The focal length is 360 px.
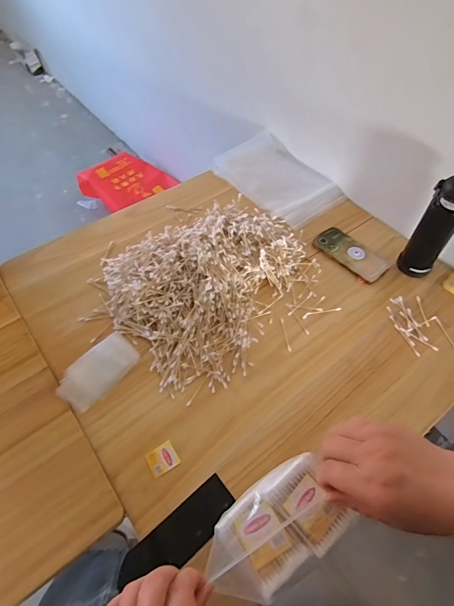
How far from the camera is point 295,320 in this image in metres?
0.694

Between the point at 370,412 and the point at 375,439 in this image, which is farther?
the point at 370,412

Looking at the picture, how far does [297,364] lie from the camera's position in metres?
0.649

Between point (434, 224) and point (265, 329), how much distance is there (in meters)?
0.359

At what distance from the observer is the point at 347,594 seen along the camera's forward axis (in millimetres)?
838

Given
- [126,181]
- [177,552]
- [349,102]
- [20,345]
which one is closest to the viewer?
[177,552]

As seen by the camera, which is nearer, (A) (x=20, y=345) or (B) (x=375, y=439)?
(B) (x=375, y=439)

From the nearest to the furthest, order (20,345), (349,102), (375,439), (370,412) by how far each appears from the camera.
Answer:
(375,439) → (370,412) → (20,345) → (349,102)

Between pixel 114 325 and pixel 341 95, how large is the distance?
0.672 meters

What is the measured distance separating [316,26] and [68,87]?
69.40 inches

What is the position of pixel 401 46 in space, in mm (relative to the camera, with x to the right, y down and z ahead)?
(301, -442, 622)

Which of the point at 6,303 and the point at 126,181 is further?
the point at 126,181

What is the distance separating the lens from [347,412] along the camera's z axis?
1.959 feet

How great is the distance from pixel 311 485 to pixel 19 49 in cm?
278.9

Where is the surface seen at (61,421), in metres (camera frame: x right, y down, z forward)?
(-0.275, 0.197, 0.602)

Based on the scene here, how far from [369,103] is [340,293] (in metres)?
0.382

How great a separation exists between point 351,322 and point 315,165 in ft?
1.467

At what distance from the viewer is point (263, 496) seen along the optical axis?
13.97 inches

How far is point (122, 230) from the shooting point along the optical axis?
83.3cm

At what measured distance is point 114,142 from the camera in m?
1.808

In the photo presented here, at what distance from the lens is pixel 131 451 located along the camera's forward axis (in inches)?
22.08

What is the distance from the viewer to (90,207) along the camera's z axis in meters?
1.579

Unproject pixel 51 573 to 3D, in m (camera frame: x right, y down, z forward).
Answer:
(-0.226, 0.348, 0.466)
